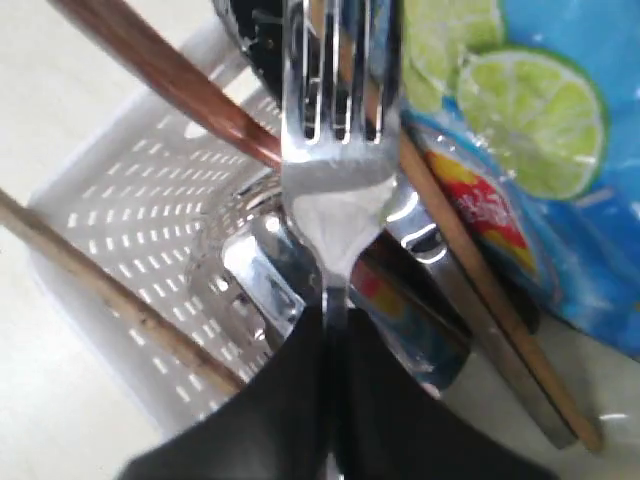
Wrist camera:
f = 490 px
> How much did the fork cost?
The price of the fork cannot be determined from the photo.
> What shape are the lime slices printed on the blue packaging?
The lime slices are round.
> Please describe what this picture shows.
The picture shows a metal fork held upright in front of a white perforated basket containing assorted utensils, with a blue package decorated with lime slices beside it.
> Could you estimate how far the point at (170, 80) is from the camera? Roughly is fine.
4 inches
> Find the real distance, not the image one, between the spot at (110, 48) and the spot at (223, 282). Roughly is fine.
3 inches
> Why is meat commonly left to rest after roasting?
Resting allows the juices to redistribute so that the meat stays moist when it is carved.
